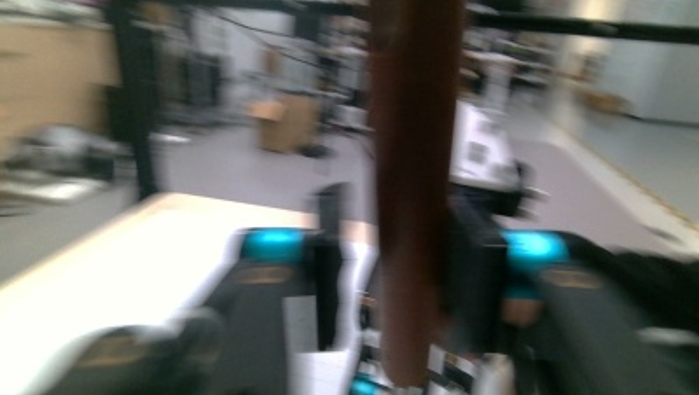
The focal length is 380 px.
| Euclidean distance point column 567, row 156 to point column 137, row 152 (meters) | 3.67 |
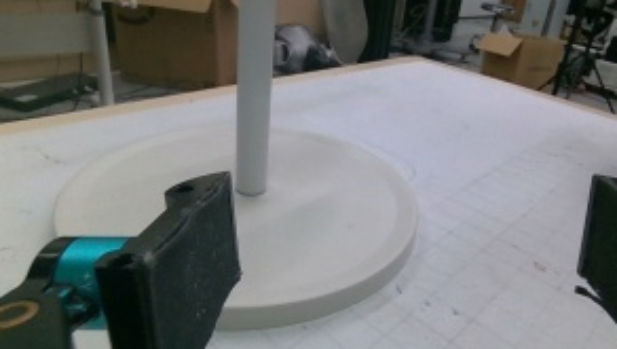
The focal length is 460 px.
| Euclidean distance point column 271, row 284 to point column 290, row 206 (meters) | 0.07 |
